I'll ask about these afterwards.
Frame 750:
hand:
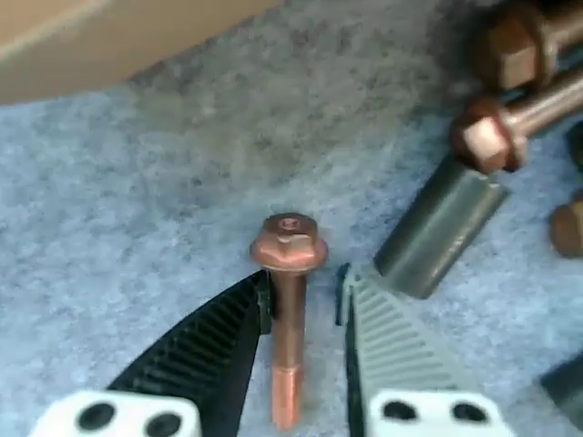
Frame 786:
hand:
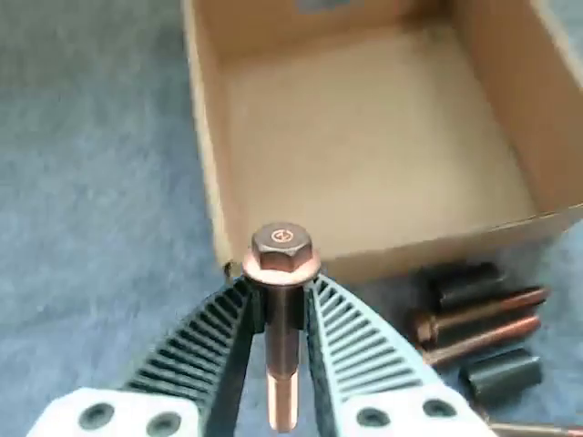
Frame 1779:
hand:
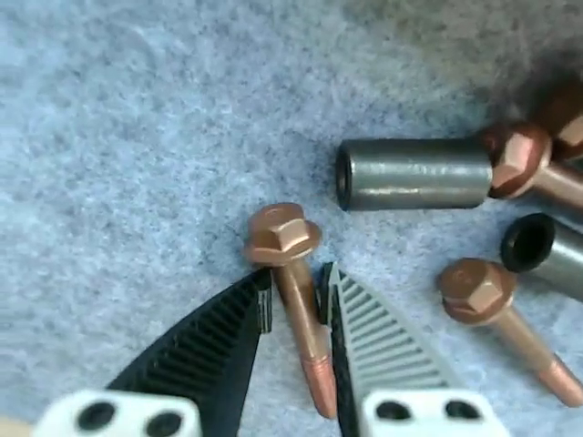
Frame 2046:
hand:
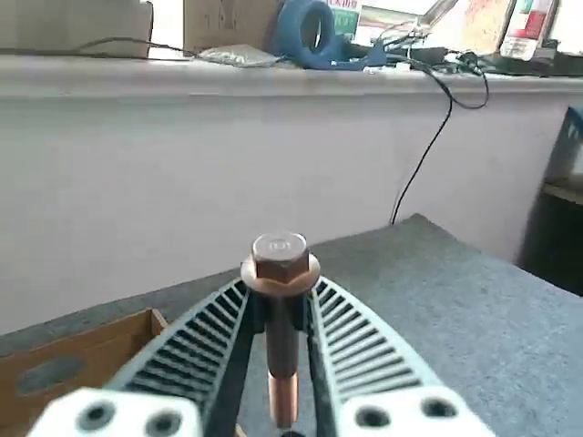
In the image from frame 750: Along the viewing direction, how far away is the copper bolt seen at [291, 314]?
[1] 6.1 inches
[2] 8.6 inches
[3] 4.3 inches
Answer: 3
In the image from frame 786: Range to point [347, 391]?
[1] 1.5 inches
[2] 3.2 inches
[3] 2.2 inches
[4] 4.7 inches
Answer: 2
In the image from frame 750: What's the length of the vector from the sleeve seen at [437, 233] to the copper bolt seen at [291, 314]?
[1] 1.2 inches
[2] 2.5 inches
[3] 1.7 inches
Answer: 3
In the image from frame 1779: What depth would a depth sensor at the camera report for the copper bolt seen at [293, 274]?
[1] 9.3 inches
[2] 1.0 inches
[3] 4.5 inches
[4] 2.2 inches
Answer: 3
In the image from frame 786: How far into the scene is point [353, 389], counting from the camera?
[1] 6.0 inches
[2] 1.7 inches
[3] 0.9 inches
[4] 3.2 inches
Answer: 4
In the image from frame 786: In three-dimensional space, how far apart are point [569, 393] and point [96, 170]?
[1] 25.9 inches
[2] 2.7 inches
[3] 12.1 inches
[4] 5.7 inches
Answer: 3
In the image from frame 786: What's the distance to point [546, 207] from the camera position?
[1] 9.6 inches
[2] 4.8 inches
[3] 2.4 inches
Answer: 1
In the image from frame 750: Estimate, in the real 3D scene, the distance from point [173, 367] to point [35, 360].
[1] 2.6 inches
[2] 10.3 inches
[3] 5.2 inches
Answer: 1
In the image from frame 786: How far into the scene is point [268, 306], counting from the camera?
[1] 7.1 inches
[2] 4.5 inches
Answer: 2
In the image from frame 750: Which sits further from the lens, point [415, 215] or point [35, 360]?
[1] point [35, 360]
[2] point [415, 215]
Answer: 1
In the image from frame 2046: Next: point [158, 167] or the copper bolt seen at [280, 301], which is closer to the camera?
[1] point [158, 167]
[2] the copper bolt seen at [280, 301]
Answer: 2
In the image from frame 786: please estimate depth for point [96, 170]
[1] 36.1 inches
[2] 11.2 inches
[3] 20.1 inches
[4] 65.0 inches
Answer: 2
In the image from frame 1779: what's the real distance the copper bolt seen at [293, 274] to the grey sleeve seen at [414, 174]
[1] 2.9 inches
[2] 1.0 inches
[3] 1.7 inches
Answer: 3
